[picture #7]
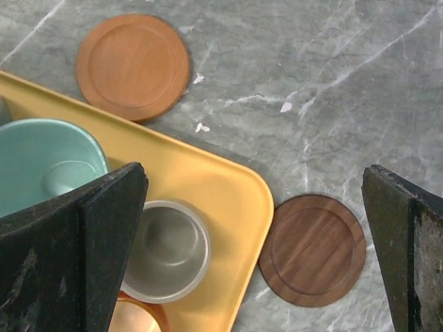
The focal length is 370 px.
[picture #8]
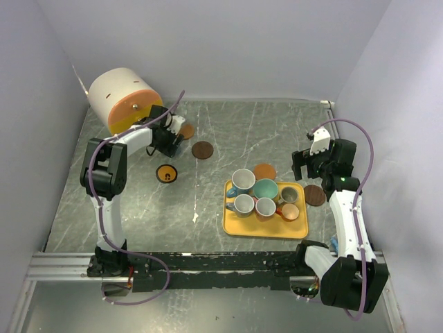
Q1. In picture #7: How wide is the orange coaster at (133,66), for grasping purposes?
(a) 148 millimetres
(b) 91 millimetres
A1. b

